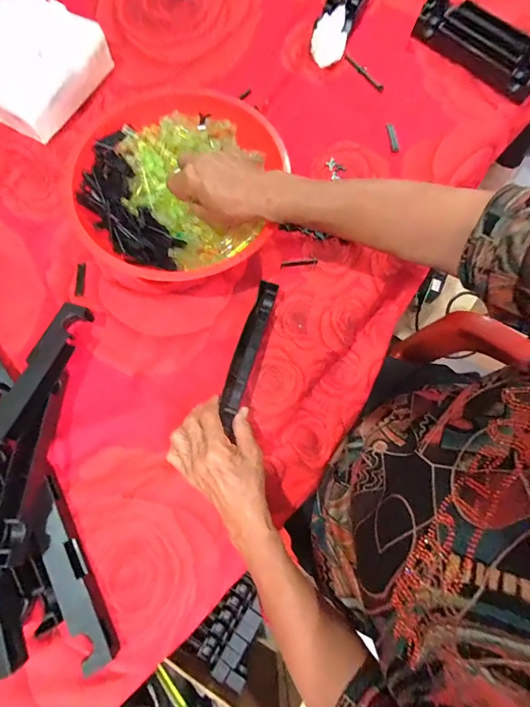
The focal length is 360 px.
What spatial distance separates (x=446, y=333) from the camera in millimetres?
512

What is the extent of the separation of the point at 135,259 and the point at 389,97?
1.467 feet

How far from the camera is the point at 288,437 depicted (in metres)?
0.437

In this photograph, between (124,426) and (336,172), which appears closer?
(124,426)

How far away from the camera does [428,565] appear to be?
22.8 centimetres

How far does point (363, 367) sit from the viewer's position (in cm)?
50.5

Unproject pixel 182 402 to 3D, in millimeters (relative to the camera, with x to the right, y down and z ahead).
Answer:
(-95, 57, 409)

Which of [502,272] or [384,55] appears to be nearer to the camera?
[502,272]

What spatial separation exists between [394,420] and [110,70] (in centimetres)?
62.1

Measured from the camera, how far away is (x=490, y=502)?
8.77 inches

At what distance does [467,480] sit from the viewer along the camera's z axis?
0.249 meters

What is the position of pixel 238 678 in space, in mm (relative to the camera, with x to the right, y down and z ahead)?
(-49, 578, 632)

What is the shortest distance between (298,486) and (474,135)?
0.561m

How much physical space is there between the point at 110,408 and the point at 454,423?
0.341m

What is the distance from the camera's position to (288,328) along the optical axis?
45.2 cm

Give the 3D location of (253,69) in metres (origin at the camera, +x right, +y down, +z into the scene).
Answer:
(-0.018, -0.422, 0.551)

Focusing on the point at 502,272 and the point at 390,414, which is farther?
the point at 390,414

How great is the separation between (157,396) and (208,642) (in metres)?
0.536

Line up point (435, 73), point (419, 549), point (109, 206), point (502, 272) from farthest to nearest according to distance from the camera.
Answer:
point (435, 73) → point (109, 206) → point (502, 272) → point (419, 549)

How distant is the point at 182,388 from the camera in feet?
1.357

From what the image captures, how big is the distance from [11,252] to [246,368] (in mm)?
337

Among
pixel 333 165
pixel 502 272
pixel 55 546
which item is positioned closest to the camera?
pixel 502 272

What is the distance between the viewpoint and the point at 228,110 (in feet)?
1.471
